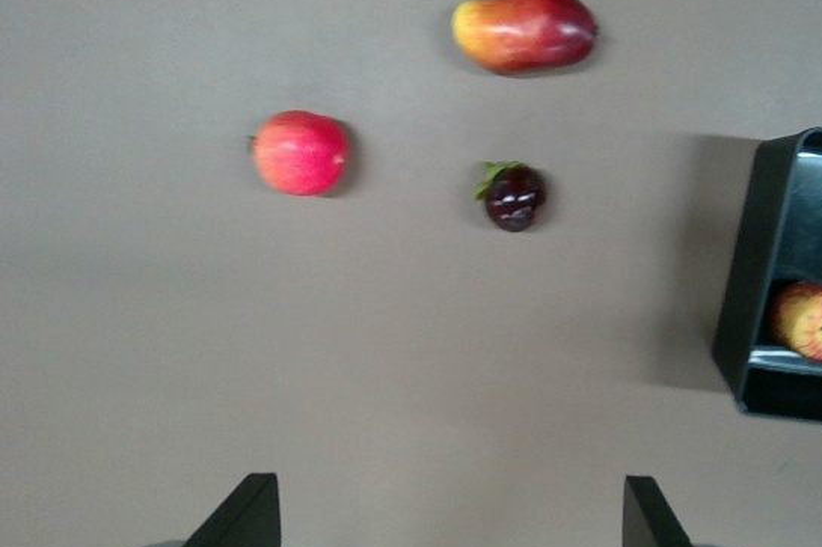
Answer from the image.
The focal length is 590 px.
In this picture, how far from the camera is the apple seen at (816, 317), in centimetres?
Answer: 50.9
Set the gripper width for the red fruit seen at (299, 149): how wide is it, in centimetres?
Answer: 7.9
